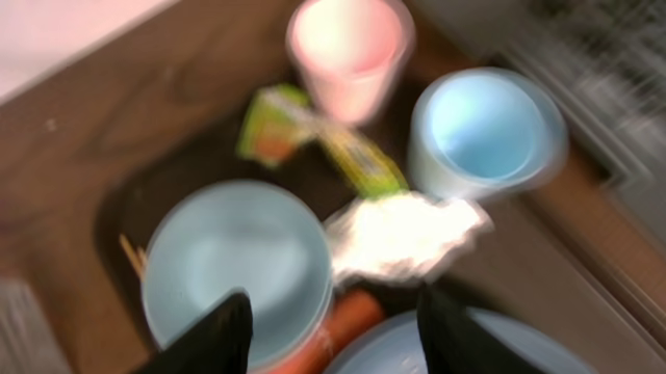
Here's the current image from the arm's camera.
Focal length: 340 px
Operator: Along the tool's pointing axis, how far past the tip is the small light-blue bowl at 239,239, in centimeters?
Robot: 14.1
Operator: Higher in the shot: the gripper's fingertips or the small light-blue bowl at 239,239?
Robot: the small light-blue bowl at 239,239
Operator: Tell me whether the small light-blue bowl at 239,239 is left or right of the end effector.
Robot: left
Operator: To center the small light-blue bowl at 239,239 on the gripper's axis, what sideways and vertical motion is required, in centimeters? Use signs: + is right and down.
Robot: -7.2, 7.5
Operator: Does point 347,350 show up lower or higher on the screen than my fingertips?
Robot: lower
